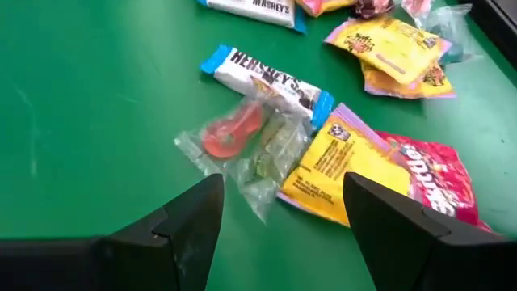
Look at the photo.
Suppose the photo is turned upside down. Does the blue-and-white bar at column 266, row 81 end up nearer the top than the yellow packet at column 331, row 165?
no

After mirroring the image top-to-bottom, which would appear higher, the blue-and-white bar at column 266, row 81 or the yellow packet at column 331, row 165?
the yellow packet

